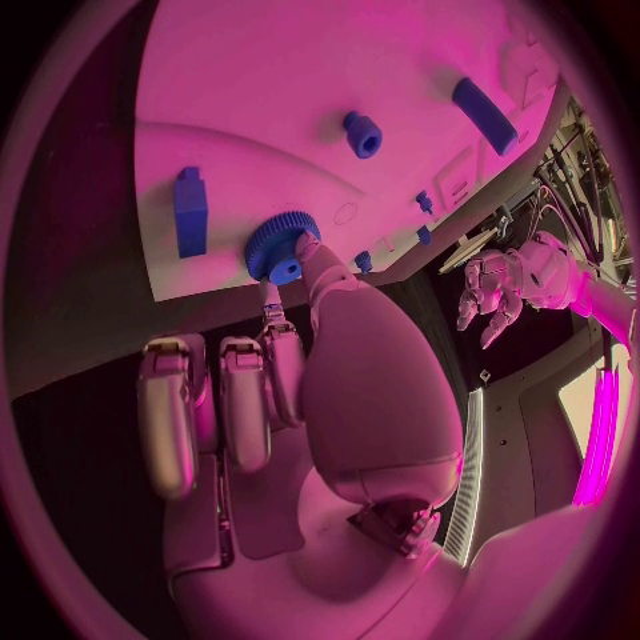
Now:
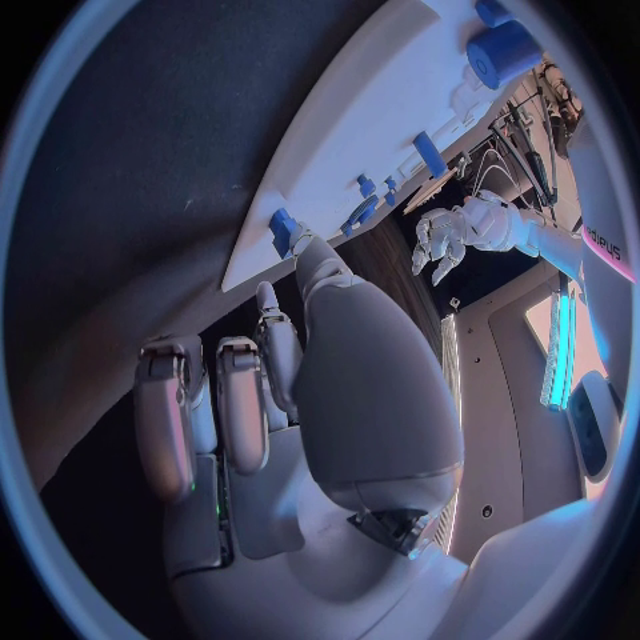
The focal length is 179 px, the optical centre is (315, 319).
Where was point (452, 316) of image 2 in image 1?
[481, 390]
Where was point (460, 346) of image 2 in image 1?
[486, 425]
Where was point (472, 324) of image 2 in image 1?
[501, 402]
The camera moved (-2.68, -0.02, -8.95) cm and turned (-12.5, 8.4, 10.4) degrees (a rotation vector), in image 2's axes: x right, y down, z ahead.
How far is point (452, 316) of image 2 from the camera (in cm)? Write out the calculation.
Match in image 1: (481, 390)
Lens distortion: too large to triangulate
Depth ≈ 234.5 cm
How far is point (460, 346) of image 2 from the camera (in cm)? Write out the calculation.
Match in image 1: (486, 425)
Lens distortion: too large to triangulate
Depth ≈ 184.8 cm
